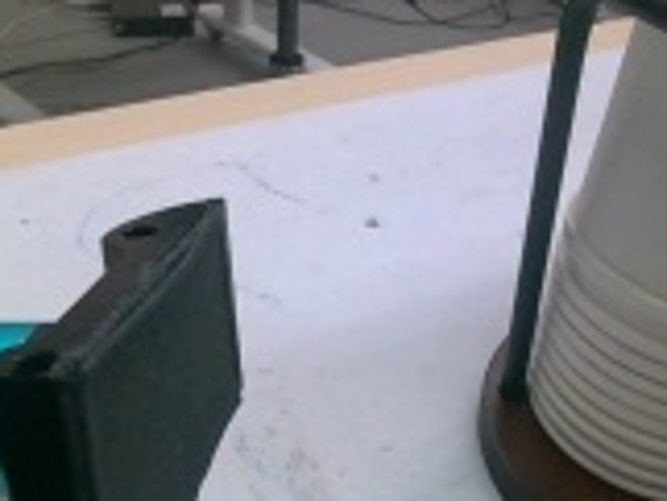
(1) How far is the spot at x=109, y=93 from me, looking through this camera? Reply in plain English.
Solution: It's 1.894 metres away.
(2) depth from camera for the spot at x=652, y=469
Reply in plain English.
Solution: Approximately 0.202 metres.
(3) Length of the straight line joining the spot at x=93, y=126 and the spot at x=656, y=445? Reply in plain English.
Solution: approx 0.275 metres
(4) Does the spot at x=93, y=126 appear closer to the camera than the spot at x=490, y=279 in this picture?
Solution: no
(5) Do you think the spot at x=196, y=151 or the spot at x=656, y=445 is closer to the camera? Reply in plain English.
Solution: The spot at x=656, y=445 is nearer.
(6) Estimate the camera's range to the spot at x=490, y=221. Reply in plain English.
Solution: Close to 0.336 metres.
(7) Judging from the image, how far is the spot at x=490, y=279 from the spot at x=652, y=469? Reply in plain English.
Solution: ~0.113 metres
